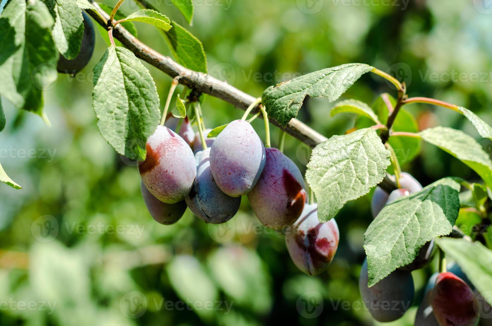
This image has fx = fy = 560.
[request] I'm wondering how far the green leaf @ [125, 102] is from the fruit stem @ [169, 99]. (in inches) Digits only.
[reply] 1.5
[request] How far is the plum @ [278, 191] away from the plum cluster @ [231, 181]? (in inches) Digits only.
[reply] 1.0
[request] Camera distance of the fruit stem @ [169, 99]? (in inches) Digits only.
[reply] 11.7
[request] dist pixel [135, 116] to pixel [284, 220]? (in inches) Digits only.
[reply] 3.6
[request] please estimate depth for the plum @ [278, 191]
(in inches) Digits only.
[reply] 11.1
